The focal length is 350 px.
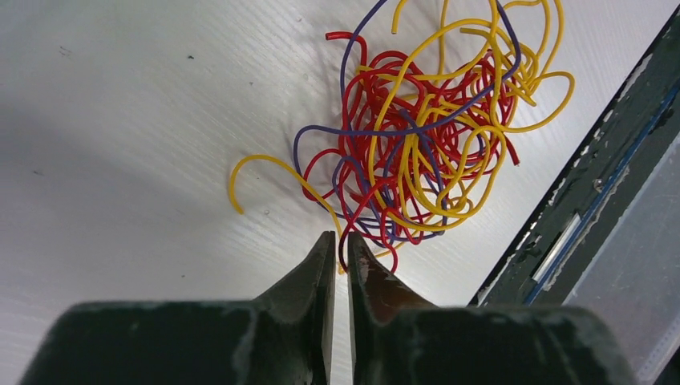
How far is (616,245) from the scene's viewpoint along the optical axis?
0.354m

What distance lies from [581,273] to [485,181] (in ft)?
0.622

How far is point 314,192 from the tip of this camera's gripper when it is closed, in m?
0.032

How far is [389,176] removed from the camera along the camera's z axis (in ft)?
0.557

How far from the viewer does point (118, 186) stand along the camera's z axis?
5.45 inches

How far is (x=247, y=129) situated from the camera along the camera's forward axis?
0.506ft

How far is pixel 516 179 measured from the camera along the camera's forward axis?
0.251 m

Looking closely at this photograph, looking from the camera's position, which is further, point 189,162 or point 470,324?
point 189,162

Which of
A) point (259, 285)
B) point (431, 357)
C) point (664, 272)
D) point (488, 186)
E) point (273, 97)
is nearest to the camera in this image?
point (431, 357)

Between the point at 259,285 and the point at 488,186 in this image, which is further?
the point at 488,186

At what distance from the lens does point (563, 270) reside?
316 millimetres

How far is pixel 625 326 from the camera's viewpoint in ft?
1.426

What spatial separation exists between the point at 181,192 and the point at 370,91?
0.318 ft

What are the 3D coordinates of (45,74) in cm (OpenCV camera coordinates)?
(-10.3, -4.1, 11.8)

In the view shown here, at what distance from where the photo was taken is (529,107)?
234mm

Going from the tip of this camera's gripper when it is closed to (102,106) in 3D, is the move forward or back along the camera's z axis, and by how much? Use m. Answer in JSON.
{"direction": "back", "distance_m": 0.021}

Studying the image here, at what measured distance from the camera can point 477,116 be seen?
0.552ft

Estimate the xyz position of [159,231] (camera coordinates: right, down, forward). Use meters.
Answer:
(-0.081, 0.016, 0.151)

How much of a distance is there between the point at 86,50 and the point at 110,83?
0.012m

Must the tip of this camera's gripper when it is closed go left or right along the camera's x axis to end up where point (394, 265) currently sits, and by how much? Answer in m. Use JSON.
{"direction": "right", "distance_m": 0.032}

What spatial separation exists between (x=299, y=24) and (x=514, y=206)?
0.662ft

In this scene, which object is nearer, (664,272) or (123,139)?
(123,139)

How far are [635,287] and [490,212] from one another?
0.309 meters

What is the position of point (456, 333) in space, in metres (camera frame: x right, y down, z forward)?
(0.010, 0.013, 0.032)

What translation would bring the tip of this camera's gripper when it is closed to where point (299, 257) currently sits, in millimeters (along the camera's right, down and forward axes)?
(-23, 16, 38)

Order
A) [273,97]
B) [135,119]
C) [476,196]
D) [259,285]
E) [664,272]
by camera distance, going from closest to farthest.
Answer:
[135,119], [273,97], [259,285], [476,196], [664,272]

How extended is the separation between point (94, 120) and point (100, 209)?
3.5 centimetres
